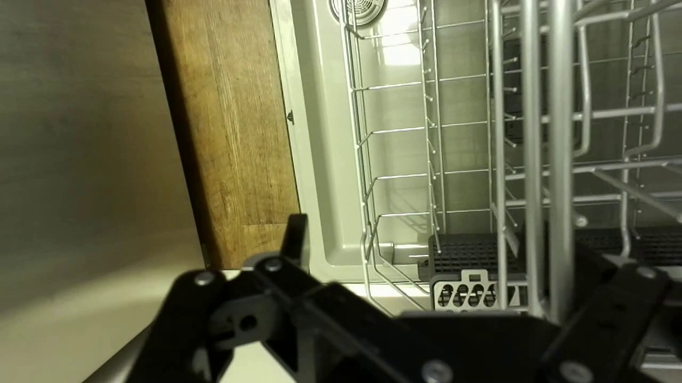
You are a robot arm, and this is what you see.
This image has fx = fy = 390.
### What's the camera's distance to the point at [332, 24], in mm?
~574 millimeters.

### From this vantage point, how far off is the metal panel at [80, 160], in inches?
~22.4 inches.

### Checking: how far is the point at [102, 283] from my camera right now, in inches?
~23.4 inches.

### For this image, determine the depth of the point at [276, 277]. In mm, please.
~109 millimeters.

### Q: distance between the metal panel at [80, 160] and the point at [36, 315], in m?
~0.216 meters.

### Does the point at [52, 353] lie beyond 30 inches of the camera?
No.

